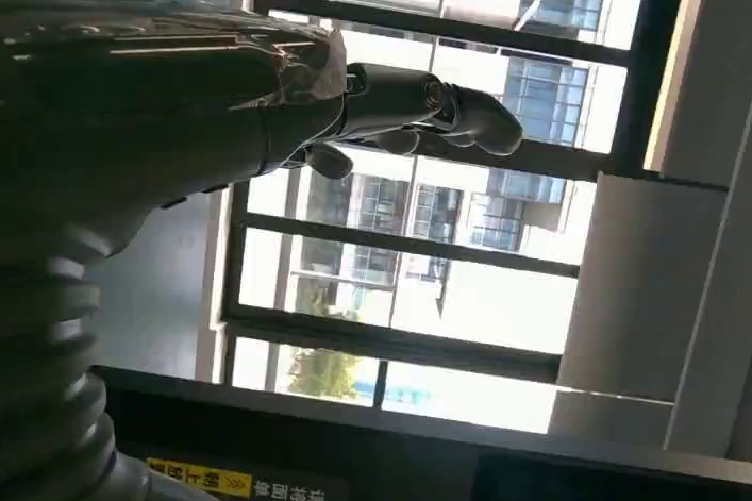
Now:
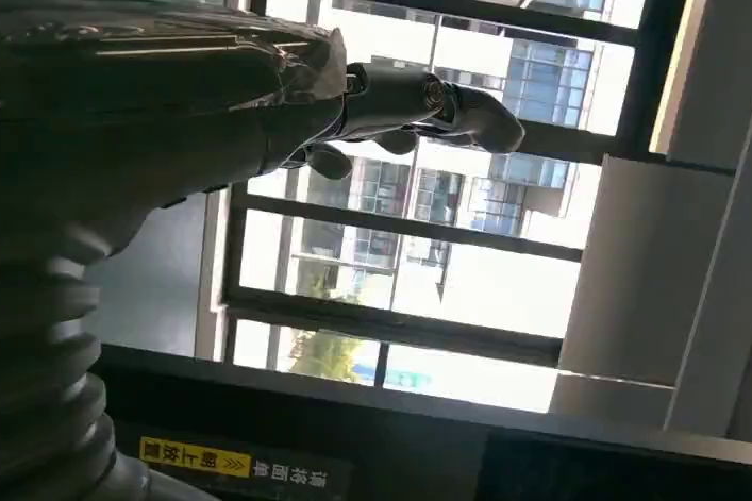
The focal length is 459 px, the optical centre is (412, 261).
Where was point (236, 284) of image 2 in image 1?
[236, 301]
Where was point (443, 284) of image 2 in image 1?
[442, 300]
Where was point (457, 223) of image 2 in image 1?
[456, 239]
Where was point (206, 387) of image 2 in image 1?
[205, 408]
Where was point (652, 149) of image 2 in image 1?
[646, 166]
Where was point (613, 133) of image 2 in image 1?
[607, 151]
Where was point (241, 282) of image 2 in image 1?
[241, 299]
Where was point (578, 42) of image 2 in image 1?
[573, 62]
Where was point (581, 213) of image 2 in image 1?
[578, 228]
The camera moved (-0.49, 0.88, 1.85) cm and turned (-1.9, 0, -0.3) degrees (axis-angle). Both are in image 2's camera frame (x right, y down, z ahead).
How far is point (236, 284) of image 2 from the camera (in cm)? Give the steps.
In image 1: (236, 301)
Lens distortion: small
Without the rotation = (236, 301) rotated by (1.9, 0, 0.3) degrees = (236, 285)
Parallax in y = 285 − 284 = 1 px, too small to triangulate
Estimated depth ≈ 217.1 cm
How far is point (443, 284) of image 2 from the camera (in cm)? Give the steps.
In image 1: (442, 300)
Lens distortion: small
Without the rotation = (442, 300) rotated by (1.9, 0, 0.3) degrees = (442, 285)
Parallax in x = 442 − 443 = -1 px, too small to triangulate
Estimated depth ≈ 209.3 cm
